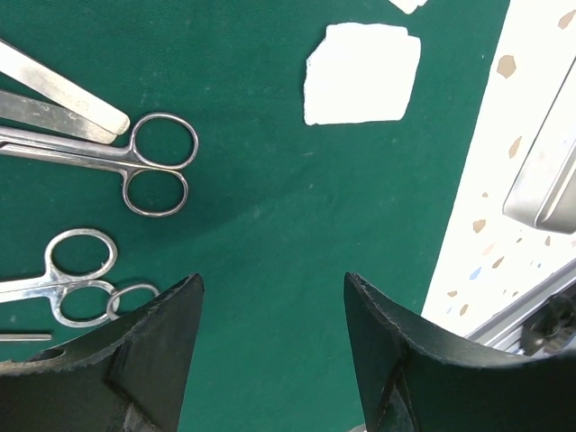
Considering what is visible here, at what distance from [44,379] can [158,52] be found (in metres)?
0.129

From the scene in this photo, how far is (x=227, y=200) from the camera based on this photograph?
18.2cm

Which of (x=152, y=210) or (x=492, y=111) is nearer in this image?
(x=152, y=210)

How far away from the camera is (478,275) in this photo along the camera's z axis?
33.3 centimetres

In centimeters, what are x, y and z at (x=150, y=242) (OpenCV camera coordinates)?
(-6.7, 1.3, 17.2)

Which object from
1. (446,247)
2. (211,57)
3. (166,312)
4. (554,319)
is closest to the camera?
(166,312)

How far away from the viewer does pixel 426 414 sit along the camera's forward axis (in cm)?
6.3

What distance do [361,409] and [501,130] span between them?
0.273m

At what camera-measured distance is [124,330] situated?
87 millimetres

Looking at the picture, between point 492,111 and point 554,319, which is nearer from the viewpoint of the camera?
point 492,111

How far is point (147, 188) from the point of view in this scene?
6.36 inches

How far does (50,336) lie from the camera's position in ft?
0.546

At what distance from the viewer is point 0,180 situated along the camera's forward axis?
0.445 feet

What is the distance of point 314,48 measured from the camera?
171 millimetres

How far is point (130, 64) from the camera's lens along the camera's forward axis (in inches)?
5.50

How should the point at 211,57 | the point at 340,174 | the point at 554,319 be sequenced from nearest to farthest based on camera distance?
the point at 211,57 → the point at 340,174 → the point at 554,319

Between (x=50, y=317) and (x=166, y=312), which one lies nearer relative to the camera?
(x=166, y=312)

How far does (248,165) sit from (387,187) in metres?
0.099

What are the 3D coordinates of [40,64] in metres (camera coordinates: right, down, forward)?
(-0.089, -0.054, 0.127)

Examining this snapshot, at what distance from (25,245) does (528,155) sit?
35.2 centimetres

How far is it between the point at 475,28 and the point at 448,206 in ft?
0.396

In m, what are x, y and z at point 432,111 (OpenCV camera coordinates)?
(0.092, -0.066, 0.221)

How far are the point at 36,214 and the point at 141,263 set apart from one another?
0.049 meters
